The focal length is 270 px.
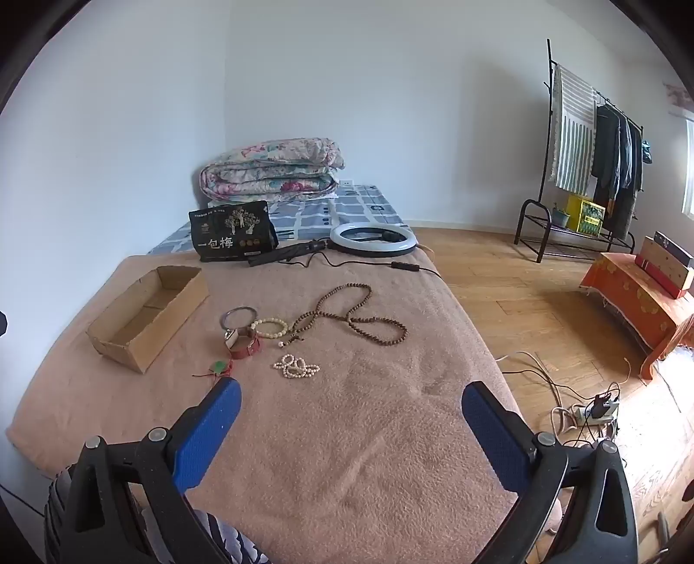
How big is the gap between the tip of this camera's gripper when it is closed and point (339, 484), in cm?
18.8

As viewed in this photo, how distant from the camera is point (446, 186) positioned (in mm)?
1699

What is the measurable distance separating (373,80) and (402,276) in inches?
59.38

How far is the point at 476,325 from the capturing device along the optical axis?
0.95 meters

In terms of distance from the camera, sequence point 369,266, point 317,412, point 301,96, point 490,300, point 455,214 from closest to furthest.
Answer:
point 317,412
point 369,266
point 490,300
point 301,96
point 455,214

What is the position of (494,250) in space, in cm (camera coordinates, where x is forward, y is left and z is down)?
(157.0, -97.0, -33.6)

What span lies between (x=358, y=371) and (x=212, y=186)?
1.24 metres

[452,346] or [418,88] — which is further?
[418,88]

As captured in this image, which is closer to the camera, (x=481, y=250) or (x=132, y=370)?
(x=132, y=370)

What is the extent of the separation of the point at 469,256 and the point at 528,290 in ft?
1.43

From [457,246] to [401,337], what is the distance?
139.2 centimetres

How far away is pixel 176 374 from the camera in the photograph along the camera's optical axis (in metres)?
0.34

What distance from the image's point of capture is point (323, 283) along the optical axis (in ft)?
1.86

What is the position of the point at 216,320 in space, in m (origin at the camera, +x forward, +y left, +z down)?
(0.458, 0.249, 0.036)

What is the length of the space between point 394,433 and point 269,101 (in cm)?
184.9

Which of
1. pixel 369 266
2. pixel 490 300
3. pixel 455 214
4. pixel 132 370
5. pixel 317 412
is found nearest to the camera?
pixel 317 412

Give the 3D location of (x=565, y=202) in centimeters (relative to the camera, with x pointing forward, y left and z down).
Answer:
(144.7, -166.7, -76.0)

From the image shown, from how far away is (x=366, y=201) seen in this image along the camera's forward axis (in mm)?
1267

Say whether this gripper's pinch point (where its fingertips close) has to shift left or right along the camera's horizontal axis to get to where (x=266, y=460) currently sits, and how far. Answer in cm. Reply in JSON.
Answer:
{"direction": "left", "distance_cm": 9.4}

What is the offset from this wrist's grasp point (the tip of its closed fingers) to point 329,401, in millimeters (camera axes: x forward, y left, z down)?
(197, 26, 92)

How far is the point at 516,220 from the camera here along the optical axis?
1.82 meters

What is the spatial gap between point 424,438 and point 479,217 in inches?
77.91

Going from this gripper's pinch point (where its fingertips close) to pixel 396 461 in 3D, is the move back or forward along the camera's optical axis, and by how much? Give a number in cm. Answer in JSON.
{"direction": "forward", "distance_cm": 12.7}

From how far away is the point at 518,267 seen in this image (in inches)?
54.10

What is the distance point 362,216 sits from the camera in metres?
1.04

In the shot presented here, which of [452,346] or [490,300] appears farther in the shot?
[490,300]

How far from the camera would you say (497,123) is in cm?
139.7
